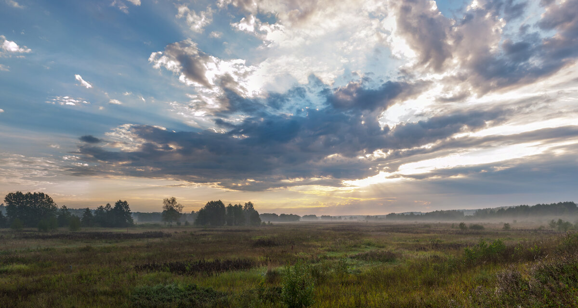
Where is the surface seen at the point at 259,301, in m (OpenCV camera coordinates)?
(-0.96, 4.77, 7.60)

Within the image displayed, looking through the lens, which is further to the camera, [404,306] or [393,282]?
[393,282]

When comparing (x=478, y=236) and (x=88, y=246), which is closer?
(x=88, y=246)

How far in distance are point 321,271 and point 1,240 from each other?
51.8 metres

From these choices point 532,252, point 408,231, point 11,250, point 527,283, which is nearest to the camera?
point 527,283

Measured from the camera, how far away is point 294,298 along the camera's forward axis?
23.0 feet

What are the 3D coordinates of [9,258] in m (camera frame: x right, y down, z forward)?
(-23.57, 8.81, 19.86)

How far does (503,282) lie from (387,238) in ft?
99.0

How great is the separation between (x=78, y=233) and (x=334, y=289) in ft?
217

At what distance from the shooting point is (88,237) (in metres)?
40.1

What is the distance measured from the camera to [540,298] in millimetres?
5422

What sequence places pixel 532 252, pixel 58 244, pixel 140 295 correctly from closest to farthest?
pixel 140 295, pixel 532 252, pixel 58 244

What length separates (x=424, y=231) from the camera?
171 ft

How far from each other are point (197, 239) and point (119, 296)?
29.1 m

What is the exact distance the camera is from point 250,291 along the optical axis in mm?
9422

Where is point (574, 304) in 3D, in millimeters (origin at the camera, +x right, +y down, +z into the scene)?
(5717, 3010, 4703)

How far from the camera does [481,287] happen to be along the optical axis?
23.5 ft

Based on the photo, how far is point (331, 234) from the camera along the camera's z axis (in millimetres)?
45562

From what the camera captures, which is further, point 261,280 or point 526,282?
point 261,280

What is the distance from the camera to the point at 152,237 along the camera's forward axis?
43.0m

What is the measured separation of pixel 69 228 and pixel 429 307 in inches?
3402

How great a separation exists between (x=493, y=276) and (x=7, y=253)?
3783 centimetres

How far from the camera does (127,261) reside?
18500 mm
